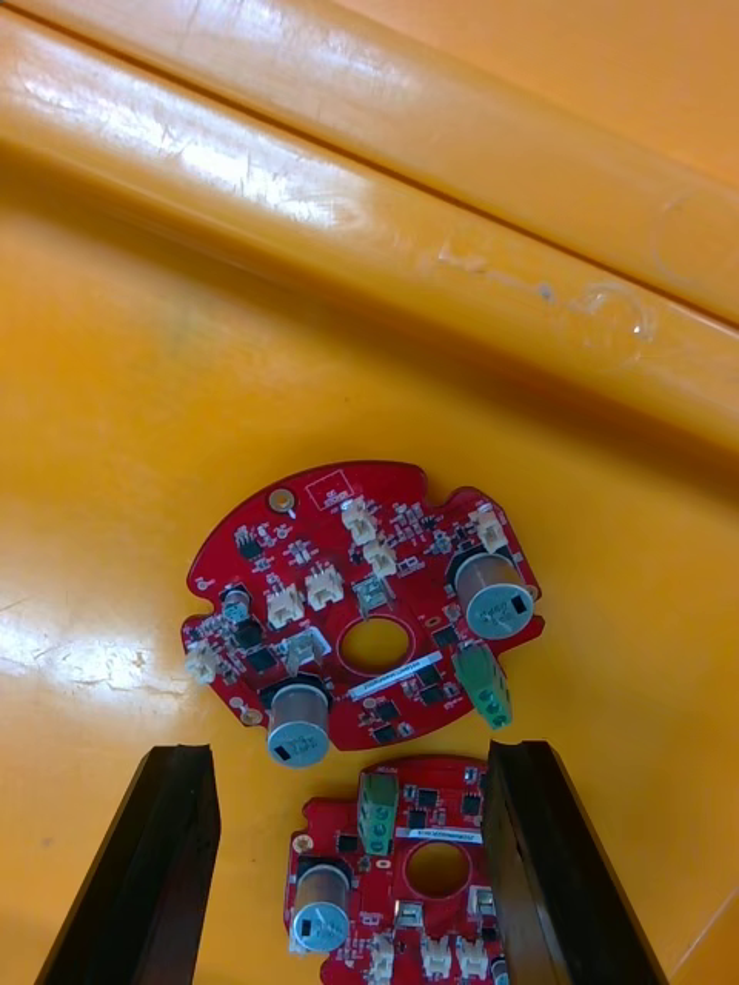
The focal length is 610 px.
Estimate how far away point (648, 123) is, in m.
0.136
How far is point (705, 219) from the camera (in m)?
0.082
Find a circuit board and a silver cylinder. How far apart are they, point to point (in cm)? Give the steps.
Circuit board: pixel (285, 579), depth ≈ 15.2 cm
Silver cylinder: pixel (299, 724), depth ≈ 15.2 cm
Difference in the image plane ≈ 3.7 cm
Depth difference = 15.2 - 15.2 = 0.0 cm
Total distance = sqrt(difference in the image plane^2 + depth difference^2) = sqrt(3.7^2 + 0.0^2) = 3.7 cm
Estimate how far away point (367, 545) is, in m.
0.145
